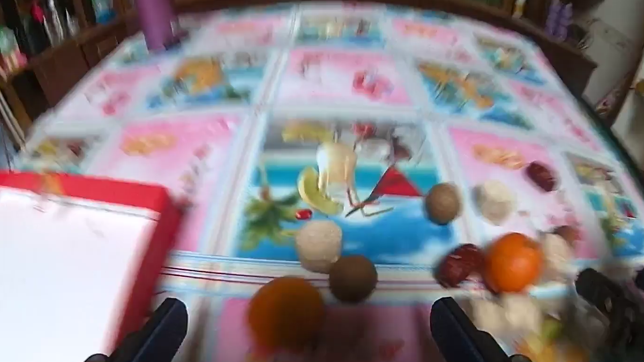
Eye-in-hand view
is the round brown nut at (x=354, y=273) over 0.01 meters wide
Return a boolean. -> true
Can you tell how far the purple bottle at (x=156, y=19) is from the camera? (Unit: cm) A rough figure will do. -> 31 centimeters
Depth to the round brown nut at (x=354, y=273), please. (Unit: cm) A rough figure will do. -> 12 centimeters
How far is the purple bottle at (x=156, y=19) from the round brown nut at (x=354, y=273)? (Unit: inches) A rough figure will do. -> 18 inches
